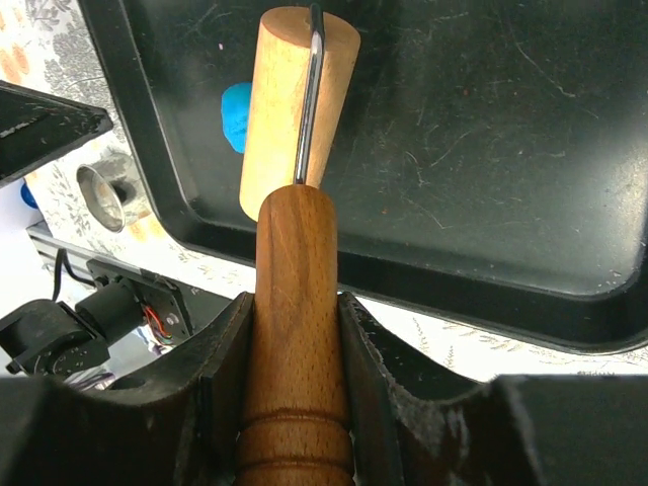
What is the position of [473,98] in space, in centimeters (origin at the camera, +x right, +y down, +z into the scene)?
(6.6, -6.4, 19.8)

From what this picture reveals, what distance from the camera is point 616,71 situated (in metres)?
0.17

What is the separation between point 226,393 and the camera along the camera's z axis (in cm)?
9.4

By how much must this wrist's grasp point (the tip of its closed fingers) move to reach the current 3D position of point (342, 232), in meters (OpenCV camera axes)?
(0.021, -0.027, 0.133)

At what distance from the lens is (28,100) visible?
0.785 feet

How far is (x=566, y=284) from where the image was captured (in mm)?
214

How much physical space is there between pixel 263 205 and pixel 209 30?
6.63 inches

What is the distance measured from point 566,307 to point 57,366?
435mm

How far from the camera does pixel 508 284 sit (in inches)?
9.11

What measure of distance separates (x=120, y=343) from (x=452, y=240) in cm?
51.8

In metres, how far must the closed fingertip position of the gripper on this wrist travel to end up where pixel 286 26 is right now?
0.10

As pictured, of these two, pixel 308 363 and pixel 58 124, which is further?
pixel 58 124

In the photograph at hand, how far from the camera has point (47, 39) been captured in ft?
1.25

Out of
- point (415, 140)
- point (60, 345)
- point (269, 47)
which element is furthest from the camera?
point (60, 345)

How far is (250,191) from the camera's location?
213 mm

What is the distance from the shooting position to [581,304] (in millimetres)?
210

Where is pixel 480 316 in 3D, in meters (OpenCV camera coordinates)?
(0.080, 0.038, 0.229)

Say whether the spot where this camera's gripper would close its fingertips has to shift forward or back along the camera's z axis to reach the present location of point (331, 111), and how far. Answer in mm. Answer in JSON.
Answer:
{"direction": "forward", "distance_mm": 30}

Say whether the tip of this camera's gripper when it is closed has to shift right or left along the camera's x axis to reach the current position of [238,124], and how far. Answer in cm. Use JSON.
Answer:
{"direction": "left", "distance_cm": 3.8}

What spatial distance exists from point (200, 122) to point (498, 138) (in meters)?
0.20

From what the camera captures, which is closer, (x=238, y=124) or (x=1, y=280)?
(x=238, y=124)

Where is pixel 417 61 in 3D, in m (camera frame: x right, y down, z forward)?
(0.043, -0.083, 0.204)

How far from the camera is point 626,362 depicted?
0.22 metres

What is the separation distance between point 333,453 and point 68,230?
0.59 meters

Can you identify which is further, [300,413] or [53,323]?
[53,323]

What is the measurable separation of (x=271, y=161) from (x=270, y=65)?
4.2cm

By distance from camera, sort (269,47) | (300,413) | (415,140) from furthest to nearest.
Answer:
(415,140)
(269,47)
(300,413)
